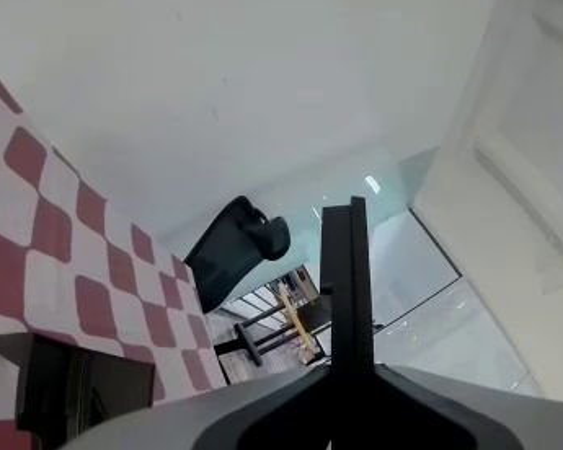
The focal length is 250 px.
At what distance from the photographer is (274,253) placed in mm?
1228

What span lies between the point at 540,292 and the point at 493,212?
0.973 metres

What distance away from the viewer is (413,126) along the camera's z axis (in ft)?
4.519

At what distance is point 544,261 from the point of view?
1540 mm

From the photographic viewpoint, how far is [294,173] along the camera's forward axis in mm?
1391

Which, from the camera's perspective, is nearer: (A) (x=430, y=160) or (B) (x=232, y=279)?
(B) (x=232, y=279)

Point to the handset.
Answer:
(346, 299)

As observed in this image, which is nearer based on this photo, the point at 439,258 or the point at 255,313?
the point at 439,258

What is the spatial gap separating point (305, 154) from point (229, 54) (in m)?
0.636

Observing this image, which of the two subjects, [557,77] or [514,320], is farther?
[514,320]

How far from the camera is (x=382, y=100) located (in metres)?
1.158

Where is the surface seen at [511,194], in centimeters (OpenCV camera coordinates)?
(239.6, -39.1, 189.5)

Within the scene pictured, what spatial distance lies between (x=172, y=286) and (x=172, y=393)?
0.817 ft

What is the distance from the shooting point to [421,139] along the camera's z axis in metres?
1.496

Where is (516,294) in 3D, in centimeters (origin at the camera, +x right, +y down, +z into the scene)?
(214.9, 63.0, 156.5)

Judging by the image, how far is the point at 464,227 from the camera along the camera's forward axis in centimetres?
200.7

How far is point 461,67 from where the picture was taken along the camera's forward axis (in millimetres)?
1077

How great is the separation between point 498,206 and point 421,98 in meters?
1.721
